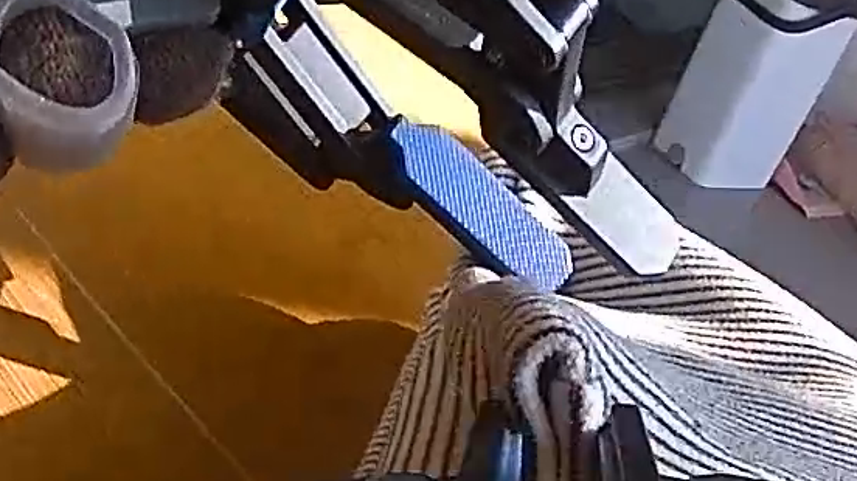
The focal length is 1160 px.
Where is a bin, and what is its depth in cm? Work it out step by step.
Pixel: (764, 84)
Endpoints: (698, 36), (812, 105)
Apparent size = sqrt((812 - 698)^2 + (105 - 36)^2) = 133 px
Physical size ≈ 23.4 cm
Distance from the camera = focal length * physical size / apparent size = 1160 * 23.4 / 133 = 204.1 cm
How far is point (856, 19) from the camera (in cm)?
188.0
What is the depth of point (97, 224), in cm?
33.0
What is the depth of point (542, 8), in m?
0.222
